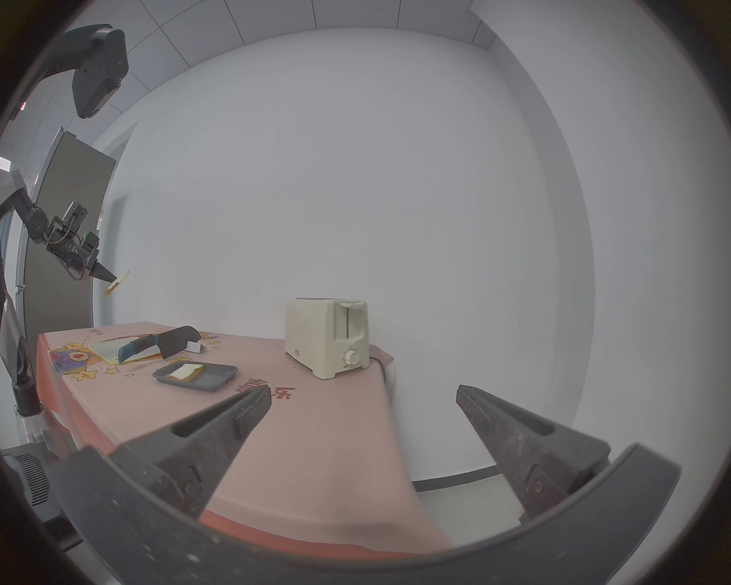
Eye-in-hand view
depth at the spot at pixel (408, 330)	71.2 cm.
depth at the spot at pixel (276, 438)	19.7 cm.
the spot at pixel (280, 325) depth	70.8 cm.
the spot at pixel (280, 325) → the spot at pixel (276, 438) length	55.3 cm.
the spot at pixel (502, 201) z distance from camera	73.3 cm.
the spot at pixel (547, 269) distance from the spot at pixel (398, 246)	73.0 cm.
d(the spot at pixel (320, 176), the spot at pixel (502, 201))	79.3 cm.
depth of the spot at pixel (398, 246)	71.9 cm.
